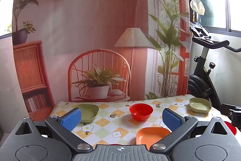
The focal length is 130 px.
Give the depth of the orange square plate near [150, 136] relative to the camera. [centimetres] 49.8 centimetres.
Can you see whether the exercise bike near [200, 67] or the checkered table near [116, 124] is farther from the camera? The exercise bike.
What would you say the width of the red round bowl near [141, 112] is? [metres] 0.113 metres.
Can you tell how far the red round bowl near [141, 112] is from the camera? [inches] 26.2 inches.
